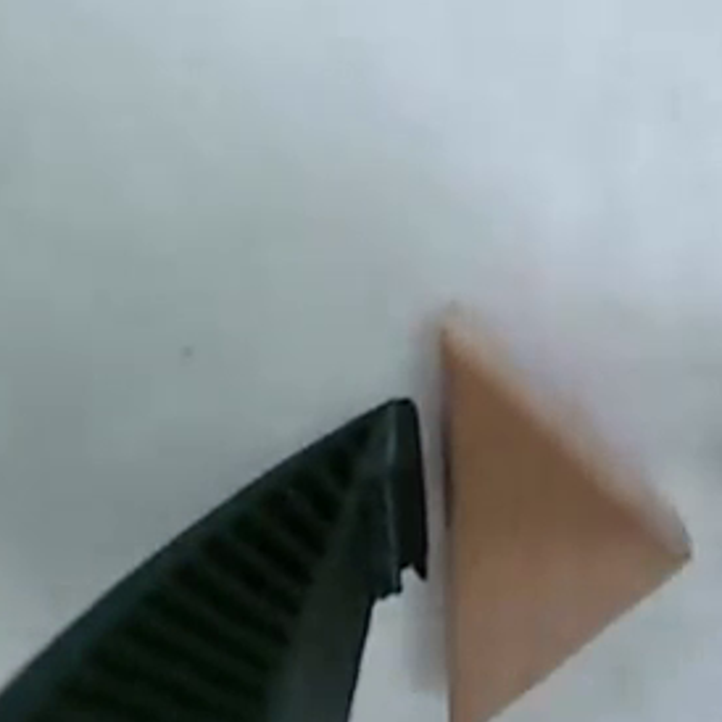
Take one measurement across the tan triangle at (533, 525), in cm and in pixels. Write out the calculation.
Real size: about 2.5 cm
Edge pixels: (440, 531), (677, 518)
Size in pixels = sqrt((677 - 440)^2 + (531 - 518)^2) = 237 px
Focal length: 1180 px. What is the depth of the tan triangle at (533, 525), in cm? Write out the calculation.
Depth = focal length * real size / size in pixels = 1180 * 2.5 / 237 = 12.4 cm
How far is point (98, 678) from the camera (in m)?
0.089
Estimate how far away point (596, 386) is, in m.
0.118
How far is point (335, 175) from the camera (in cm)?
11.4
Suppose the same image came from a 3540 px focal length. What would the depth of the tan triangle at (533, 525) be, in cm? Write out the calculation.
Depth = focal length * real size / size in pixels = 3540 * 2.5 / 237 = 37.3 cm
